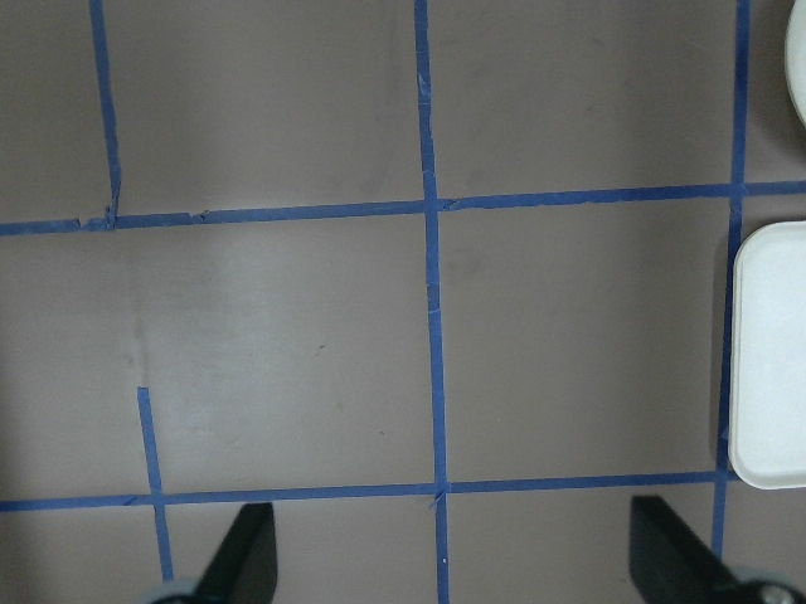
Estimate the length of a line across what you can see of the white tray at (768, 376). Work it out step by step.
Physical size ≈ 22.0 cm
Edges: (767, 227), (767, 487)
Size in the image = 487 − 227 = 260 px
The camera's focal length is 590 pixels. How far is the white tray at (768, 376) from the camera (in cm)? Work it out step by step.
Distance from the camera = focal length × physical size ÷ size in the image = 590 × 22.0 ÷ 260 = 49.9 cm
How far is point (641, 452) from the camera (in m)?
0.49
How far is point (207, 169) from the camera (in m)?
0.46
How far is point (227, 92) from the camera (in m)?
0.45
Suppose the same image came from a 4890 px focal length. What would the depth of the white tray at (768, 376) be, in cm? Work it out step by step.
Distance from the camera = focal length × physical size ÷ size in the image = 4890 × 22.0 ÷ 260 = 413.8 cm
